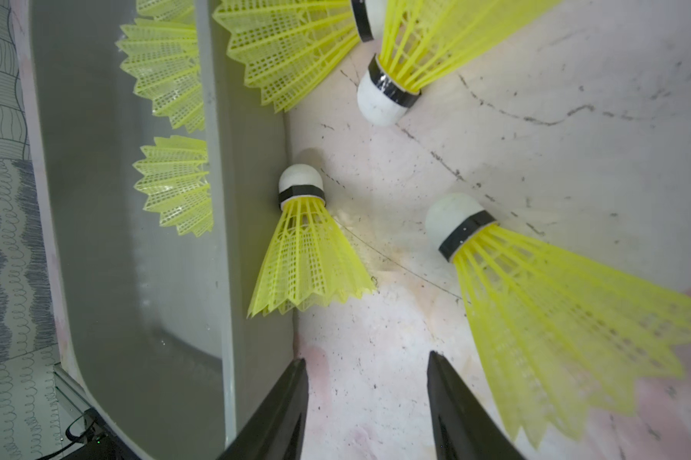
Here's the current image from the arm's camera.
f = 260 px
### Estimate the sideways and vertical offset of the yellow-green shuttlecock at (175, 185) from the gripper's line of sight. Answer in inches.
4.5 inches left, 1.5 inches up.

### Quick one: depth of the yellow-green shuttlecock at (175, 185)? Answer in inches.
Approximately 6.1 inches.

